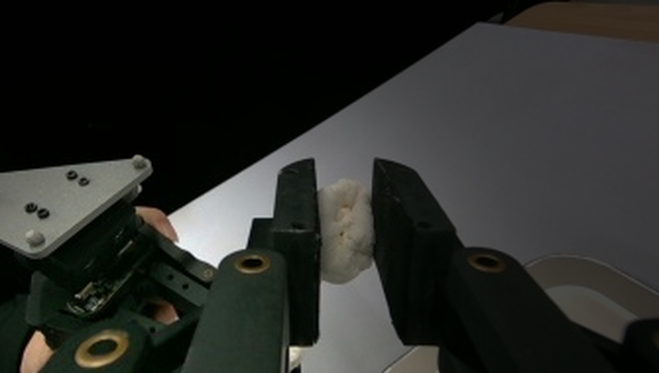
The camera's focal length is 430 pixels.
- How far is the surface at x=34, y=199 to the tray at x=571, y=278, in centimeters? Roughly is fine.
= 27
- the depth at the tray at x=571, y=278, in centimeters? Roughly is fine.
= 24
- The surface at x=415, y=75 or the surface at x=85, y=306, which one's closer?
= surface at x=85, y=306
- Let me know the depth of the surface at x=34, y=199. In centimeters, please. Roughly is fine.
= 18
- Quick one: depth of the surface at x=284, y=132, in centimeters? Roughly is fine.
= 123
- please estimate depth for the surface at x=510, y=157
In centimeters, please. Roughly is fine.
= 34
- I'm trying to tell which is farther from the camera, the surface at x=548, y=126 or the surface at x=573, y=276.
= surface at x=548, y=126
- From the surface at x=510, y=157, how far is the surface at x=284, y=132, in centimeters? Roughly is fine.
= 94
